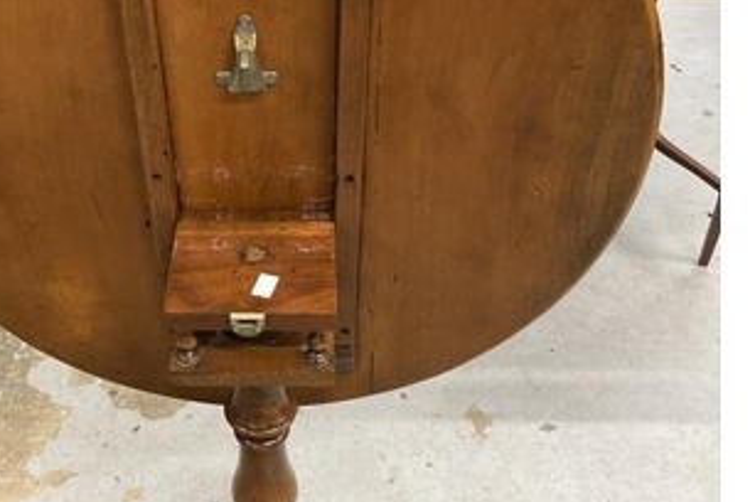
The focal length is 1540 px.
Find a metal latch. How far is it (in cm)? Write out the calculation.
Position in the image: (244, 62)
Edges: (244, 15), (249, 94)
Apparent size = √((249 − 244)² + (94 − 15)²) = 79 px
Physical size ≈ 7.3 cm
Depth = focal length × physical size ÷ apparent size = 1540 × 7.3 ÷ 79 = 142.3 cm
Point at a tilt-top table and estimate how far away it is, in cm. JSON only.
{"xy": [259, 102], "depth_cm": 147.0}
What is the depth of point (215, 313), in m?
1.457
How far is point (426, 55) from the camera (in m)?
1.427
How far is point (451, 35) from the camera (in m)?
1.414
